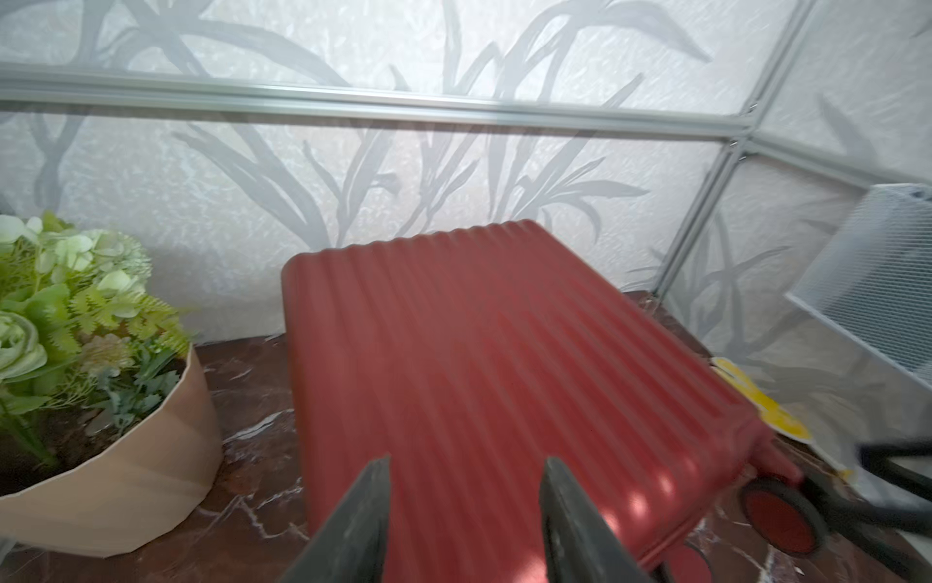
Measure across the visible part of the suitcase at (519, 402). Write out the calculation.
Physical size ~ 38.6 cm
Edges: (297, 428), (722, 380)
Size in pixels = sqrt((722 - 297)**2 + (428 - 380)**2) = 428 px
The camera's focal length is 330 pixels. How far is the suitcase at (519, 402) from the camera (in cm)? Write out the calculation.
Distance from the camera = focal length * physical size / size in pixels = 330 * 38.6 / 428 = 29.8 cm
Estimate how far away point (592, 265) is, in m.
0.793
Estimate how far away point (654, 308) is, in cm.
80.8
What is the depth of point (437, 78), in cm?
47.7
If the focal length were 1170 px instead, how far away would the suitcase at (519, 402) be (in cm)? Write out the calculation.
Distance from the camera = focal length * physical size / size in pixels = 1170 * 38.6 / 428 = 105.5 cm
